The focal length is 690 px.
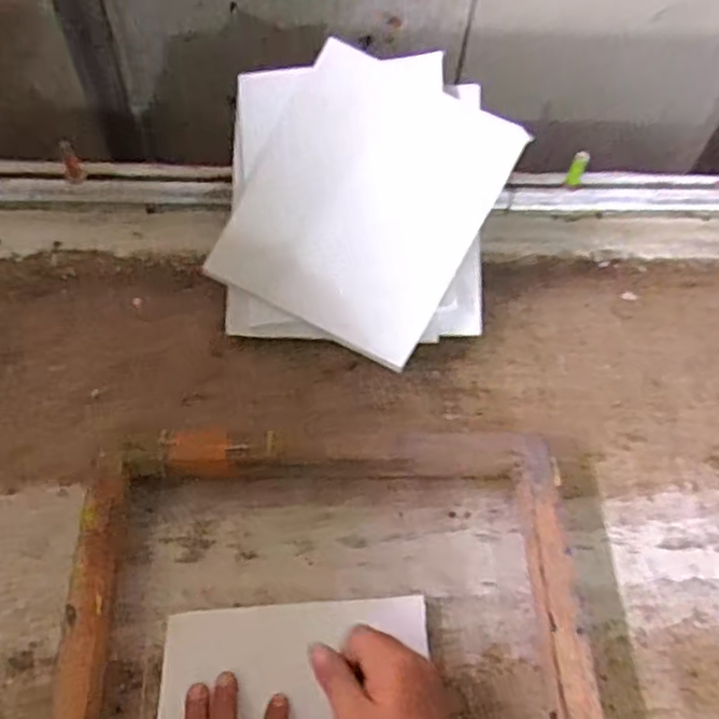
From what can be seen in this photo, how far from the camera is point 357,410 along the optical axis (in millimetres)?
666

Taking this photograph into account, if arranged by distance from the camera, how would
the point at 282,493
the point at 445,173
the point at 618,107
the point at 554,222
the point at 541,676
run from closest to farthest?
the point at 541,676 < the point at 282,493 < the point at 445,173 < the point at 554,222 < the point at 618,107

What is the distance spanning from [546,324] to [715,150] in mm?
636

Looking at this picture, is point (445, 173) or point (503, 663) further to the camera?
point (445, 173)

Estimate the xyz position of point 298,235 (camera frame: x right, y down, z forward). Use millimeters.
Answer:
(-61, -125, 692)

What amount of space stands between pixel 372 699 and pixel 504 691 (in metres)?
0.142

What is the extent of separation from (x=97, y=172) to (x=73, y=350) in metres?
0.206

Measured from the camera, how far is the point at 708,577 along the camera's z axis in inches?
23.74

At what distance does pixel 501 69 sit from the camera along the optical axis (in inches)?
46.69

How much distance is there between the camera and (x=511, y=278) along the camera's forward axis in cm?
76.4

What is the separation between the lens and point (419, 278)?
26.41 inches

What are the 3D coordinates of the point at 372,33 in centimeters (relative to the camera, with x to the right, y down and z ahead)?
(2.0, -47.4, 100.6)

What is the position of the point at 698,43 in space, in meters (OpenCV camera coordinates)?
(0.520, -0.486, 1.062)

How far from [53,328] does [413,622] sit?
45.0 centimetres

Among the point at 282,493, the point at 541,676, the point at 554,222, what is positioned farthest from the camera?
the point at 554,222

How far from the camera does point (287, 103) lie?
69.3cm

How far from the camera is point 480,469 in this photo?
2.051ft

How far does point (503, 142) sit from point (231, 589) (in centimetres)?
48.5

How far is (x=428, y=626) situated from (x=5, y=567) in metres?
0.356

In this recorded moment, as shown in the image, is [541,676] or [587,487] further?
[587,487]

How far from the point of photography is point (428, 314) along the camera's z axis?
658mm

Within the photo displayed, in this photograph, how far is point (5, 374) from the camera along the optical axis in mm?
669

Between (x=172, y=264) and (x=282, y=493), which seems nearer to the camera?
(x=282, y=493)
